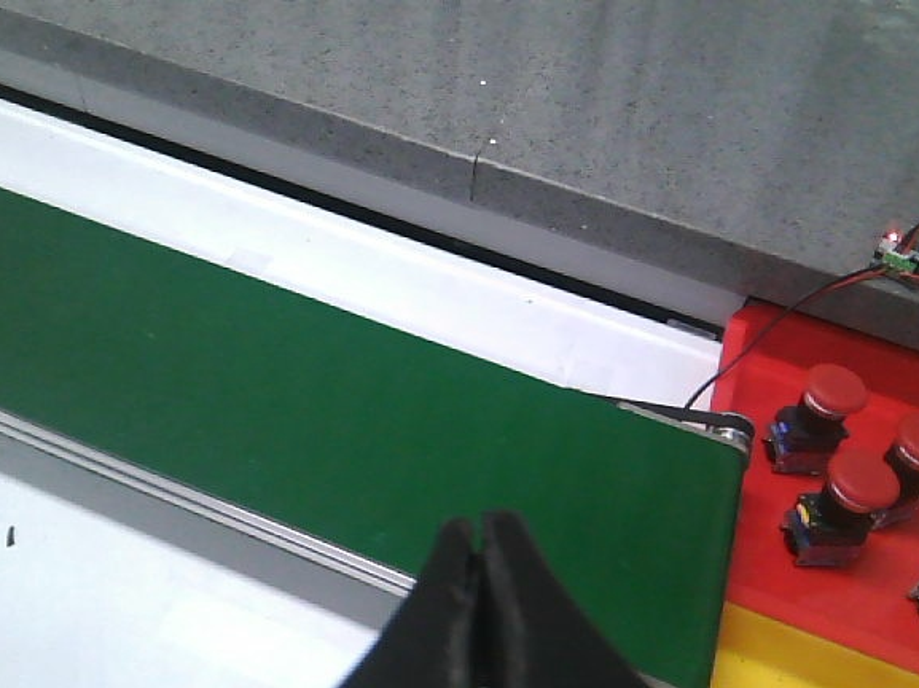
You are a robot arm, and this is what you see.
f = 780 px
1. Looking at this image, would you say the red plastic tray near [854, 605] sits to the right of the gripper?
Yes
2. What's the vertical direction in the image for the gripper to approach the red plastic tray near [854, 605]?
down
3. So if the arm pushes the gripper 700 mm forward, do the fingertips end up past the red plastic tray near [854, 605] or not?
Yes
